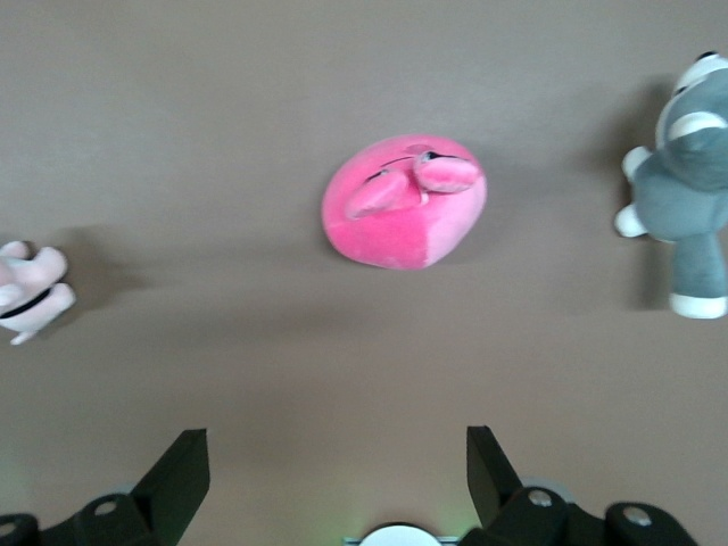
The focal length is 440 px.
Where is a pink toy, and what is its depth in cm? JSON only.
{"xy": [405, 199], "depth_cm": 42.8}
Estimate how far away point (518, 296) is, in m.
0.600
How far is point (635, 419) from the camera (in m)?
0.630
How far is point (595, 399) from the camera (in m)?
0.627
